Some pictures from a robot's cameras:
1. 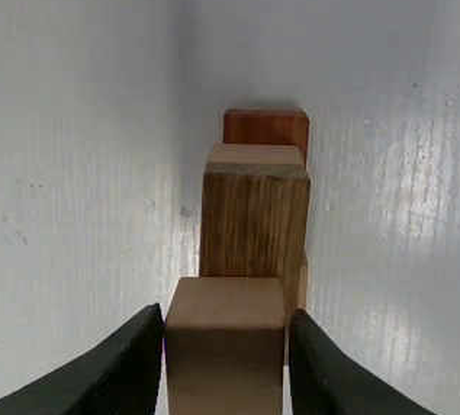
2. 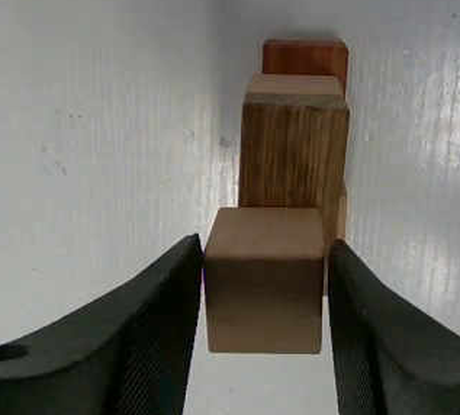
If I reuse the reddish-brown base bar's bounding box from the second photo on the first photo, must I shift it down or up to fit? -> Down
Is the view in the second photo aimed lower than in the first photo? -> Yes
